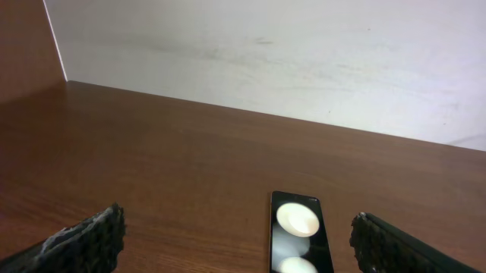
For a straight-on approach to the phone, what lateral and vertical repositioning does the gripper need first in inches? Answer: right: 2.6, then down: 6.6
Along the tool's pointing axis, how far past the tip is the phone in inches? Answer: 5.3
